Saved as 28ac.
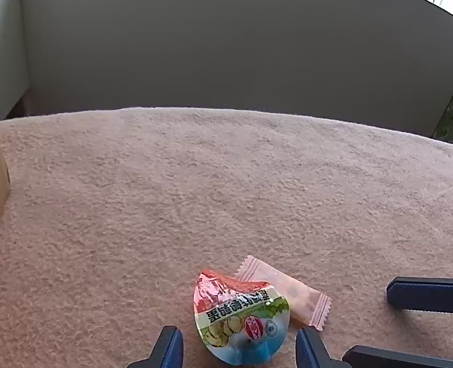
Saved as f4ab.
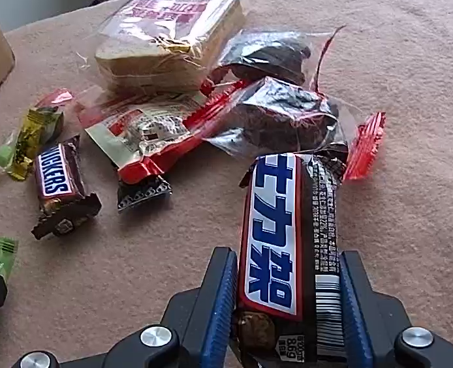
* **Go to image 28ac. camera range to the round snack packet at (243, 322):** 11.4 cm
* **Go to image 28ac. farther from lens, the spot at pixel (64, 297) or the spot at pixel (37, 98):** the spot at pixel (37, 98)
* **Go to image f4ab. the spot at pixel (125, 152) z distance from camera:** 21.1 cm
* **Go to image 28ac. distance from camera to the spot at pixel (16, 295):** 12.4 cm
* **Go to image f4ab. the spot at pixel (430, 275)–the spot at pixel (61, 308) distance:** 16.1 cm
